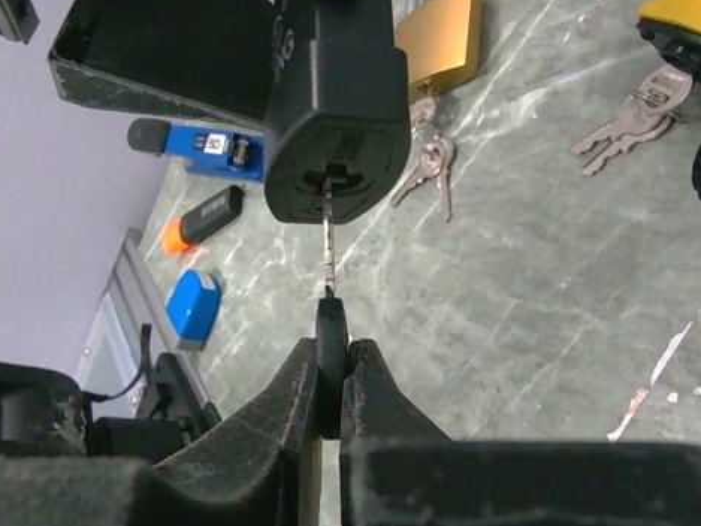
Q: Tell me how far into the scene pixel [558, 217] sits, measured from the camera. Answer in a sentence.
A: In this image, the depth of pixel [558, 217] is roughly 25.7 cm.
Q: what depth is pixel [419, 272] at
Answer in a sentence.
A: Looking through the camera, pixel [419, 272] is about 31.6 cm away.
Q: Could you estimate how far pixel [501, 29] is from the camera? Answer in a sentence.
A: Along the camera's viewing axis, pixel [501, 29] is 30.7 cm out.
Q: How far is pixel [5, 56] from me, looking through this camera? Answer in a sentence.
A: The z-distance from the camera to pixel [5, 56] is 54.6 cm.
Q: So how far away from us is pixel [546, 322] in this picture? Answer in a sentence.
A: From where the picture was taken, pixel [546, 322] is about 25.2 cm away.
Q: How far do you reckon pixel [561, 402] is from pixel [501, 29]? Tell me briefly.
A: Straight-line distance, pixel [561, 402] to pixel [501, 29]: 17.7 cm.
